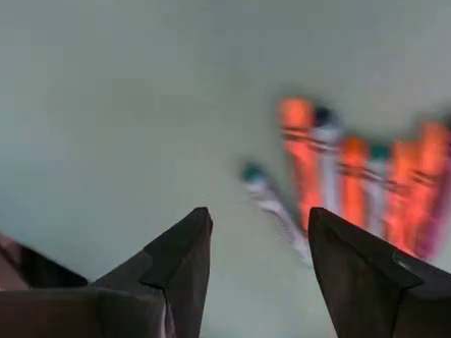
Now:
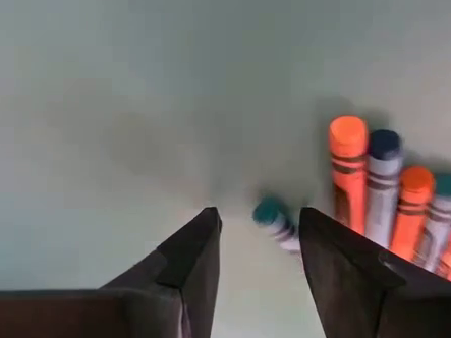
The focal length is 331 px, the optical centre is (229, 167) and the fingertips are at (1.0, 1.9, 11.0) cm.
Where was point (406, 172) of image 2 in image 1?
[346, 141]
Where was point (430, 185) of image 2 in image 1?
[363, 152]
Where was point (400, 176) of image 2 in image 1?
[340, 144]
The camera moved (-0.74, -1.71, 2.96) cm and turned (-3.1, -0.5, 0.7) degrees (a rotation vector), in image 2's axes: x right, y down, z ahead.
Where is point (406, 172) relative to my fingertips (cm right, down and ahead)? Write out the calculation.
In image 1: (346, 141)
Lens distortion: small
Without the rotation = (346, 141) rotated by (3.1, 0.5, -0.7) degrees = (350, 121)
Parallax in x = 350 - 406 = -56 px
Pixels from centre = 350 - 229 = 121 px
Depth = (focal length * move right - pixels from centre * move ahead) / parallax = (331 * (-0.74) - 121 * 2.96) / (-56) = (-244.94 - 358.16) / (-56) = -603.1 / (-56) = 10.8 cm
Right of the camera = (x - centre x) * depth / focal length = (406 - 229) * 10.8 / 331 = 5.8 cm
Down from the camera = (y - centre y) * depth / focal length = (172 - 167) * 10.8 / 331 = 0.2 cm
Offset = (right, down, depth) - fingertips = (5.8, 0.2, 10.8) - (1.0, 1.9, 11.0) = (4.8, -1.7, -0.2) cm
Between the fingers? maybe
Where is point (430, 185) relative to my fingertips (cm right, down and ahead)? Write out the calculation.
In image 1: (363, 152)
Lens distortion: small
Without the rotation = (363, 152) rotated by (3.1, 0.5, -0.7) degrees = (367, 132)
Parallax in x = 367 - 430 = -63 px
Pixels from centre = 367 - 229 = 138 px
Depth = (focal length * move right - pixels from centre * move ahead) / parallax = (331 * (-0.74) - 138 * 2.96) / (-63) = (-244.94 - 408.48) / (-63) = -653.42 / (-63) = 10.4 cm
Right of the camera = (x - centre x) * depth / focal length = (430 - 229) * 10.4 / 331 = 6.3 cm
Down from the camera = (y - centre y) * depth / focal length = (185 - 167) * 10.4 / 331 = 0.6 cm
Offset = (right, down, depth) - fingertips = (6.3, 0.6, 10.4) - (1.0, 1.9, 11.0) = (5.3, -1.3, -0.6) cm
Between the fingers? no
